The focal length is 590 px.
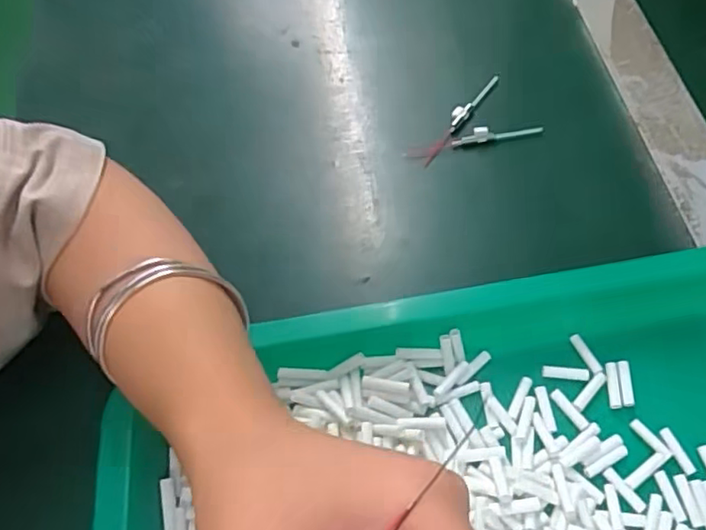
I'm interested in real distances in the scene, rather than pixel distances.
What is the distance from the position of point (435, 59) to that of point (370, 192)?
139 millimetres

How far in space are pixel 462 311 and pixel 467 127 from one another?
0.509ft

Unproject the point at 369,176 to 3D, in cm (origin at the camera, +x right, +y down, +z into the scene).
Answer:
(1.1, -5.4, 36.9)

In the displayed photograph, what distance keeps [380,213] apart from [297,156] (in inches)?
2.64

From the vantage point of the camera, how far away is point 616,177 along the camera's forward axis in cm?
35.3

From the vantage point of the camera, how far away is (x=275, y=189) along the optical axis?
0.37 metres

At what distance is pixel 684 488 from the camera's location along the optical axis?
0.25 m

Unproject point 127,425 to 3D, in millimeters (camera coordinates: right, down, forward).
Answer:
(-92, 67, 261)

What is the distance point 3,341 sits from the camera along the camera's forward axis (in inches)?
11.11

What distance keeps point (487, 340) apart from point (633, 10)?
0.32 metres

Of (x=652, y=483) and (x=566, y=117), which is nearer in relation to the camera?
(x=652, y=483)

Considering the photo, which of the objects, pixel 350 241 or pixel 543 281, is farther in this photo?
pixel 350 241

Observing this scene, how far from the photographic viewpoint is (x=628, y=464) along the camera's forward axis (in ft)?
0.84

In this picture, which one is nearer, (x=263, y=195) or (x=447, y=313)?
(x=447, y=313)

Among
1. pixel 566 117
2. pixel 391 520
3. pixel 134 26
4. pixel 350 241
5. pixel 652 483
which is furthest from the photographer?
pixel 134 26

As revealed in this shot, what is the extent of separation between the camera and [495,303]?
11.00 inches

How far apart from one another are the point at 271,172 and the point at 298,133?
0.04 metres

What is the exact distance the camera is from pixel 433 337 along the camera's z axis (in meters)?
0.28

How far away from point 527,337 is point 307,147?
0.19m

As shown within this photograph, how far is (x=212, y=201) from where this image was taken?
0.37 meters

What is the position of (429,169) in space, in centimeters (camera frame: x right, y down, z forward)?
(4.8, -6.0, 37.0)

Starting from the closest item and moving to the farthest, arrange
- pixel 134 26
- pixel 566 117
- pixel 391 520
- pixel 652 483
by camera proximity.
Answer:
pixel 391 520, pixel 652 483, pixel 566 117, pixel 134 26

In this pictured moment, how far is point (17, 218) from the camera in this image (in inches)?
10.46
